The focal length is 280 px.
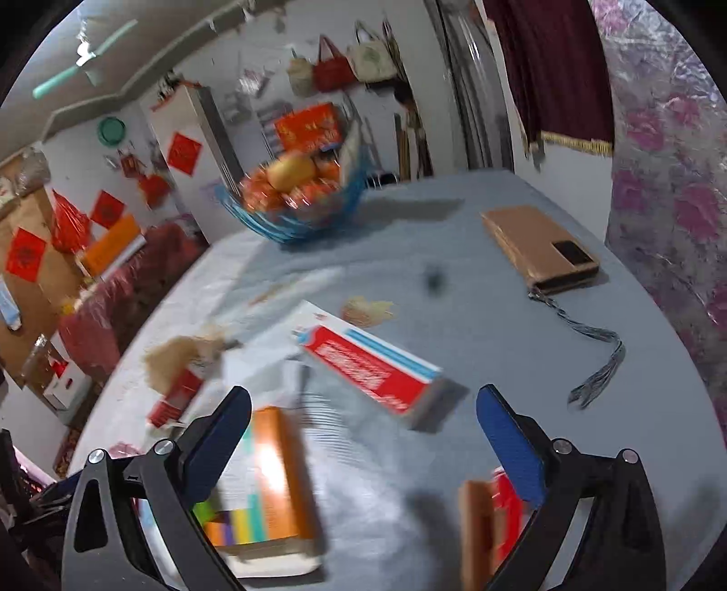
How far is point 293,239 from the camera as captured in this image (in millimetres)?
454

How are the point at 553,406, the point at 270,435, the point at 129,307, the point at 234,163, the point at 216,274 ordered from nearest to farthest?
the point at 553,406
the point at 270,435
the point at 216,274
the point at 129,307
the point at 234,163

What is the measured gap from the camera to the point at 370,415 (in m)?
0.19

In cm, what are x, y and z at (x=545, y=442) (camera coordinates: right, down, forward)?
(5.6, 4.1, 6.6)

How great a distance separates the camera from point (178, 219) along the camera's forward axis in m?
2.20

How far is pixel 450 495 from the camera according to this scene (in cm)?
12.8

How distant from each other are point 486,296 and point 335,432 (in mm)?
174

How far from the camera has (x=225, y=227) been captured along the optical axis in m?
2.21

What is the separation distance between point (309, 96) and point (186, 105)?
102.3 centimetres

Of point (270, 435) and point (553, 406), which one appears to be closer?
point (553, 406)

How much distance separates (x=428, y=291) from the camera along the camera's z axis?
26.9cm

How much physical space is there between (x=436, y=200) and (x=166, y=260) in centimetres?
166.3

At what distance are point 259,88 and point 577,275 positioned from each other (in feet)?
8.32

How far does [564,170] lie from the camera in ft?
2.11

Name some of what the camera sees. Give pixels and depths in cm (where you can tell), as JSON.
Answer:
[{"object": "red-brown packet", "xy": [486, 523]}, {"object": "tan phone case", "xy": [541, 248], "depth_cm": 23.4}, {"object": "colourful book", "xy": [264, 491], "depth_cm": 13.7}]

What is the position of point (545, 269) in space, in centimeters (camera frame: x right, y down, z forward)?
(16.0, -3.7, 21.2)

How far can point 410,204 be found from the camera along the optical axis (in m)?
0.46

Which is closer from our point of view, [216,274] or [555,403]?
[555,403]
